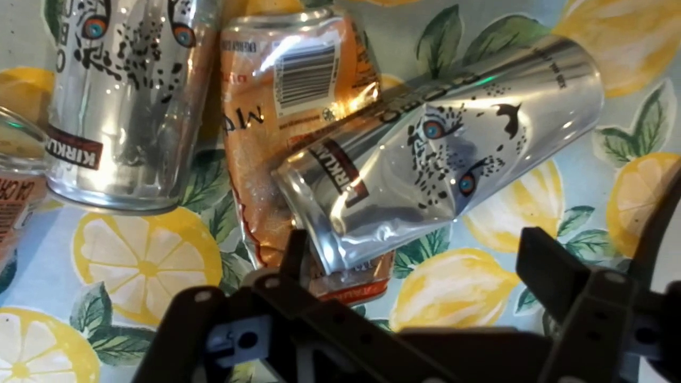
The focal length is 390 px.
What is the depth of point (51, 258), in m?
0.21
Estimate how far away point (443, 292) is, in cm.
25.2
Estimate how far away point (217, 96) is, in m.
0.20
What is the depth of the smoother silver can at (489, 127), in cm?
16.6
